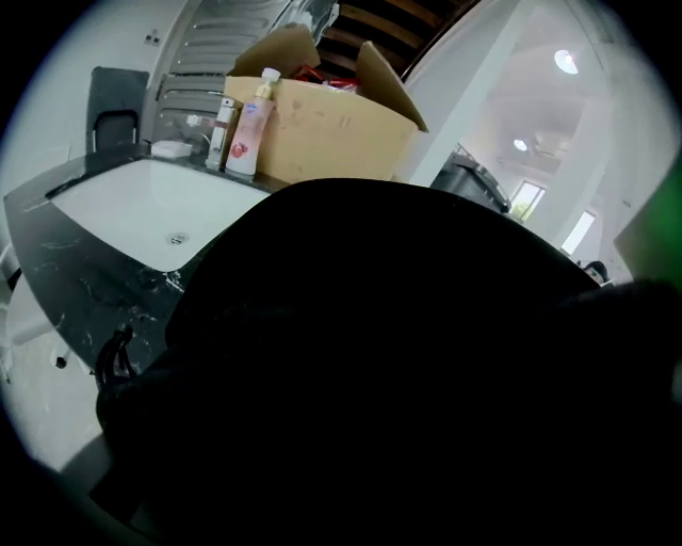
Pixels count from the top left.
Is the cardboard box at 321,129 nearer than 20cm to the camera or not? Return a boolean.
False

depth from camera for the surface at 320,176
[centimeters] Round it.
Maybe 40cm.

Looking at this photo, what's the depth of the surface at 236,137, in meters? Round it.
The depth is 0.27m.

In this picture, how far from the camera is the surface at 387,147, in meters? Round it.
0.33m or so.

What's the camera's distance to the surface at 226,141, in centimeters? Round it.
28cm, roughly.

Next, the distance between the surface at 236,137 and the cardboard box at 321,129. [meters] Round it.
Approximately 0.20m.

